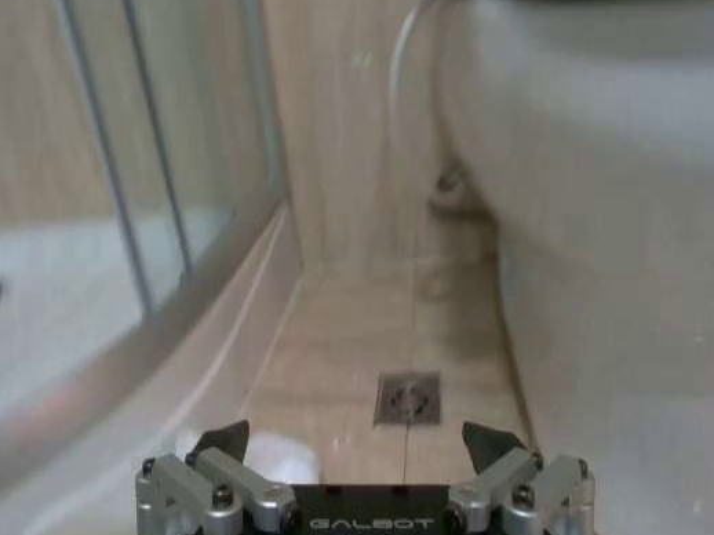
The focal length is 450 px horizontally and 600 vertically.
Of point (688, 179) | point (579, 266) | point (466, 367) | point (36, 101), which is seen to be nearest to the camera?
point (688, 179)

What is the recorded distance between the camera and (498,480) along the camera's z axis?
13.7 centimetres

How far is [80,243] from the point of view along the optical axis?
997 millimetres

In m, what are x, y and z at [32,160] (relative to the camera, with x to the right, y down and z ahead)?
(-0.773, -0.191, 1.031)

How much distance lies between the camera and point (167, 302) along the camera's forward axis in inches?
23.61

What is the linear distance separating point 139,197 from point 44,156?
0.654 meters

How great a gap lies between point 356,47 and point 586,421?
0.650 m

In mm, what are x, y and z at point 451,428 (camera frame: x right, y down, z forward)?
(134, 170, 635)

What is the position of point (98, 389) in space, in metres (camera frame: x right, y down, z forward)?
(-0.308, 0.109, 0.515)

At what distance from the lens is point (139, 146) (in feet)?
1.834

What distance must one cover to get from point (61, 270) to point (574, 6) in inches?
39.87

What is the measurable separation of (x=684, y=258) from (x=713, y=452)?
150 millimetres

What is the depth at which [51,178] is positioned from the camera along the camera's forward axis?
3.400 feet

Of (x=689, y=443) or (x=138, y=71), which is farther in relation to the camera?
(x=138, y=71)

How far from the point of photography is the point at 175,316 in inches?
23.67

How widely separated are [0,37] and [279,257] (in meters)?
0.718

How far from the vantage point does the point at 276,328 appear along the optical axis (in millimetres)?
853

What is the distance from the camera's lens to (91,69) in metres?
0.504

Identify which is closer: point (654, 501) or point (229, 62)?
point (654, 501)

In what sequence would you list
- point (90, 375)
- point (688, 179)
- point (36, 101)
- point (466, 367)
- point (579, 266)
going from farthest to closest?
point (36, 101) > point (466, 367) > point (90, 375) > point (579, 266) > point (688, 179)

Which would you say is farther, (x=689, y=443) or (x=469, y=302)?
(x=469, y=302)

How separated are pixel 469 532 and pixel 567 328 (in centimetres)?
31.5

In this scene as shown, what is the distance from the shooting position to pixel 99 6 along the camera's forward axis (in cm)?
50.4
